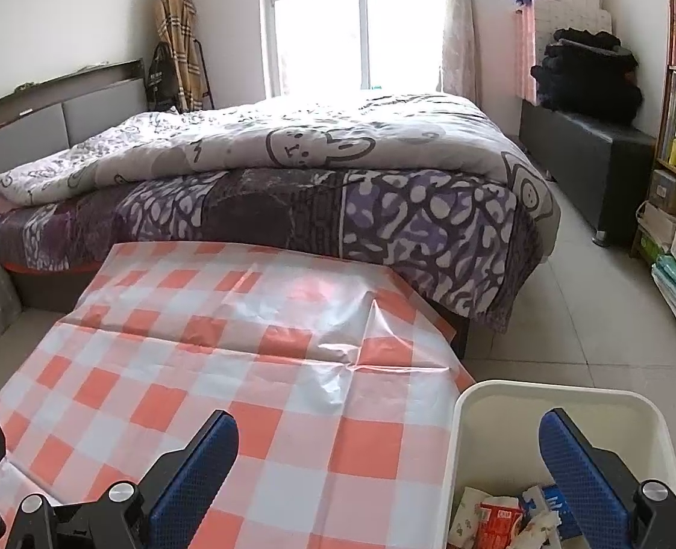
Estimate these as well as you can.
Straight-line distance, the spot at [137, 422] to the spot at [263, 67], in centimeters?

274.5 cm

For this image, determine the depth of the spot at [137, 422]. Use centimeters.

33.0 cm

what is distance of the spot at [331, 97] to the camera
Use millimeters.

1617 mm

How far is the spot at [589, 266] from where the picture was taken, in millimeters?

955 mm

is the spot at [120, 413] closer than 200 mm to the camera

nope

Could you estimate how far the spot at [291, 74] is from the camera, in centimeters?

252.3 cm

